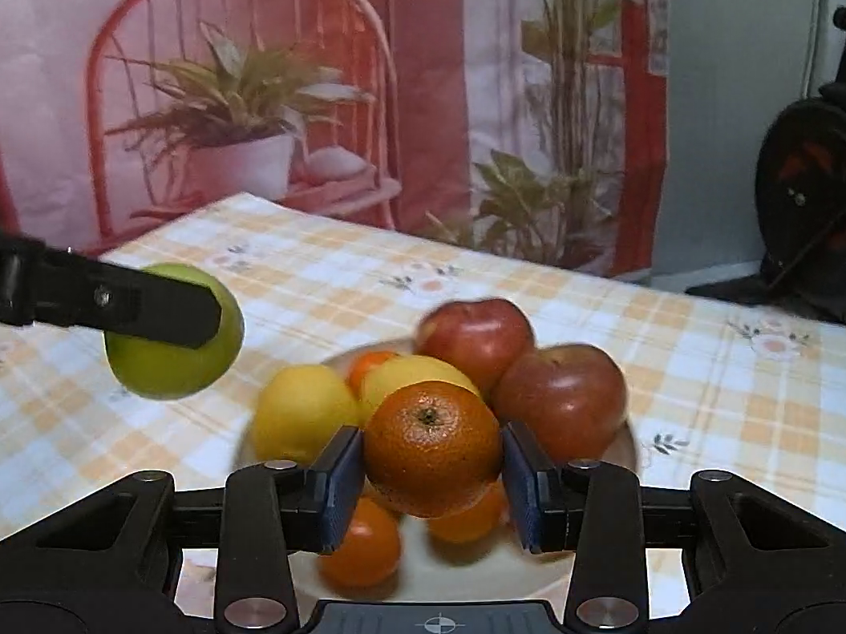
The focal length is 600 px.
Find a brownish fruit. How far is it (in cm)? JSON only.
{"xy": [569, 393], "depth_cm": 25.7}
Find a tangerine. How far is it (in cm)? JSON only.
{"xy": [369, 552], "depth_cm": 21.9}
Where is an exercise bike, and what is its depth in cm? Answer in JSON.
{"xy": [845, 155], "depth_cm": 98.9}
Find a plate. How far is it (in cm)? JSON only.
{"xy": [493, 567], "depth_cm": 23.8}
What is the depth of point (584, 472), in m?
0.098
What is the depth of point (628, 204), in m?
1.014
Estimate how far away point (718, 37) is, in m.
1.264
